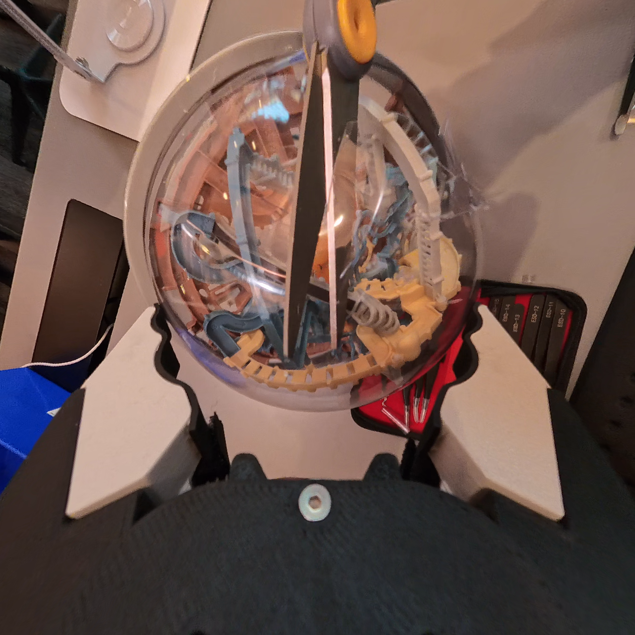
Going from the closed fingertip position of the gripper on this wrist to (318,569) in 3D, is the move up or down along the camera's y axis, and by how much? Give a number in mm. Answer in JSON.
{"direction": "down", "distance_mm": 55}

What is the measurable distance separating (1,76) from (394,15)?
157.3 cm

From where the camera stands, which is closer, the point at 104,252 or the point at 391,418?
the point at 391,418

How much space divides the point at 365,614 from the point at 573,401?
0.304 m

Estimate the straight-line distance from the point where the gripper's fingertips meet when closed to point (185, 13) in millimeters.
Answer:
368

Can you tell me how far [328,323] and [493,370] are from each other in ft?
0.187

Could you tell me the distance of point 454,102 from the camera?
24.4 centimetres

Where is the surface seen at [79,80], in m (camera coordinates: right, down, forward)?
(-0.285, -0.284, 0.320)

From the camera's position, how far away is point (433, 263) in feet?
0.342

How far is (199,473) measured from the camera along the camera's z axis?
173mm

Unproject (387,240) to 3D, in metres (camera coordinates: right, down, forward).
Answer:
(0.029, -0.031, 0.108)

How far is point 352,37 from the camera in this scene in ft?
0.258

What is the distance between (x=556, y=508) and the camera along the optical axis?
0.170 feet

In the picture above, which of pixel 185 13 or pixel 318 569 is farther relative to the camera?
pixel 185 13

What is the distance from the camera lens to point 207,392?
32.6 centimetres

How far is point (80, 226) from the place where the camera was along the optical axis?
1.128ft

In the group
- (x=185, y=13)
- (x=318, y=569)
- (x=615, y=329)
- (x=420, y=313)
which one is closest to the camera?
(x=318, y=569)

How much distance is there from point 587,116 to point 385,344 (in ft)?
0.957

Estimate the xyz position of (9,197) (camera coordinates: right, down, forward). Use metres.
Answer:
(-1.570, -0.611, 1.358)

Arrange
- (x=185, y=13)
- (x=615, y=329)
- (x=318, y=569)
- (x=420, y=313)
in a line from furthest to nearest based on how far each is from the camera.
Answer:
(x=185, y=13)
(x=615, y=329)
(x=420, y=313)
(x=318, y=569)

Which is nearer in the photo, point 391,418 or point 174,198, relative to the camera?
point 174,198

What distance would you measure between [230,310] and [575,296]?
0.929 feet

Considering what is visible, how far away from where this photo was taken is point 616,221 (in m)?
0.226

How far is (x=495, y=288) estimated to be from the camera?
0.243 m

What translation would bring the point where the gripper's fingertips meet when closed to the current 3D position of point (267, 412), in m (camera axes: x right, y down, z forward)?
(-0.059, 0.127, 0.160)

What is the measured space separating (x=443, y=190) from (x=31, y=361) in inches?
21.64

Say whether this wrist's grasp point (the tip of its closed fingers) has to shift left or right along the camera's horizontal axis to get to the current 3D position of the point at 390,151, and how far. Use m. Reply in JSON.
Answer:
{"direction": "right", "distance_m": 0.029}
